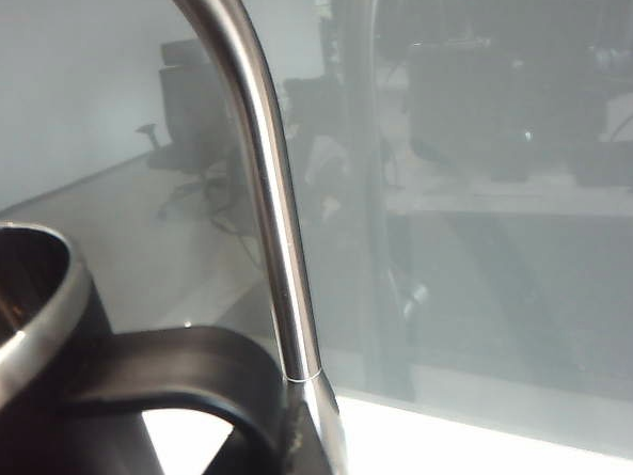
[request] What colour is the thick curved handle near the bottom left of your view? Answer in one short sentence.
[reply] The handle is black.
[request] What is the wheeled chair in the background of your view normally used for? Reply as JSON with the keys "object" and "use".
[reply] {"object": "wheeled chair", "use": "sitting on"}
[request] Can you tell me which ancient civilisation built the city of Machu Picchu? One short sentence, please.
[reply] The Inca built Machu Picchu.
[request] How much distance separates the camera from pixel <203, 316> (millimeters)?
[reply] 421
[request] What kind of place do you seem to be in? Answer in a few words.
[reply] An office-like room
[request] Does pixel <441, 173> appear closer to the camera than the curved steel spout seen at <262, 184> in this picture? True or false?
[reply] False
